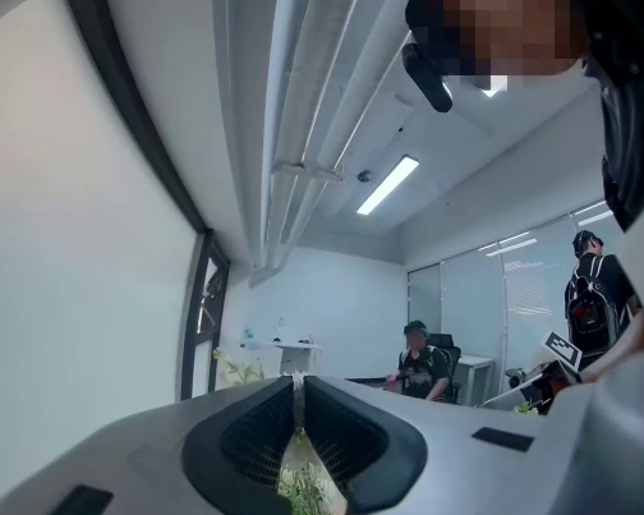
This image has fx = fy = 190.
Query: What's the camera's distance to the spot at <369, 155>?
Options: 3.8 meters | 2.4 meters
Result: 2.4 meters
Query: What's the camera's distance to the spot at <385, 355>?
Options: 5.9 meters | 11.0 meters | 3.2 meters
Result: 3.2 meters
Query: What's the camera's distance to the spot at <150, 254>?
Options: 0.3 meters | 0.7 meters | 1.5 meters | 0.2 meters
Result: 0.7 meters
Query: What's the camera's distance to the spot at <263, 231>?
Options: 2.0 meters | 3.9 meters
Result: 2.0 meters
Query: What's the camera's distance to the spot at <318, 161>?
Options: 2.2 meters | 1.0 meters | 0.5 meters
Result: 1.0 meters
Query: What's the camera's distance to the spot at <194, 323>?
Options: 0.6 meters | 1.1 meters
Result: 1.1 meters
